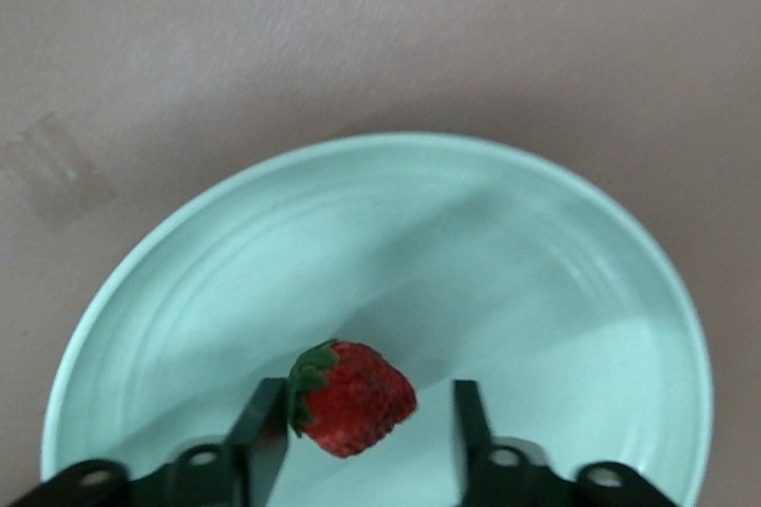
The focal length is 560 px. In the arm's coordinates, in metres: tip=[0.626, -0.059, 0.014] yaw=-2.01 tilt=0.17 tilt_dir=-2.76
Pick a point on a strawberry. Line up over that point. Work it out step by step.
Strawberry: at (349, 397)
Going straight down, the gripper lands at: (368, 409)
Error right in the image ≈ -0.006 m
Error up in the image ≈ 0.010 m
Image right, in the arm's axes = (cos(yaw), sin(yaw)) = (cos(-2.01), sin(-2.01)) = (-0.425, -0.905)
Image up, in the arm's axes = (-sin(yaw), cos(yaw)) = (0.905, -0.425)
Move = error right × image right + error up × image up = -0.006 × (-0.425, -0.905) + 0.010 × (0.905, -0.425) = (0.012, 0.001) m
Goal = tip + move = (0.626, -0.059) + (0.012, 0.001) = (0.638, -0.058) m
Length of the move = √(0.012² + 0.001²) = 0.012 m
Lined up before moving (within 0.02 m)? 0.012 < 0.02, so yes
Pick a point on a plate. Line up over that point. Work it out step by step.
Plate: at (461, 256)
Going straight down, the gripper lands at: (368, 409)
Error right in the image ≈ 0.031 m
Error up in the image ≈ 0.041 m
Image right, in the arm's axes = (cos(yaw), sin(yaw)) = (cos(-2.01), sin(-2.01)) = (-0.425, -0.905)
Image up, in the arm's axes = (-sin(yaw), cos(yaw)) = (0.905, -0.425)
Move = error right × image right + error up × image up = 0.031 × (-0.425, -0.905) + 0.041 × (0.905, -0.425) = (0.024, -0.045) m
Goal = tip + move = (0.626, -0.059) + (0.024, -0.045) = (0.650, -0.104) m
Length of the move = √(0.024² + (-0.045)²) = 0.051 m
Lined up before moving (within 0.02 m)? 0.051 ≥ 0.02, so no
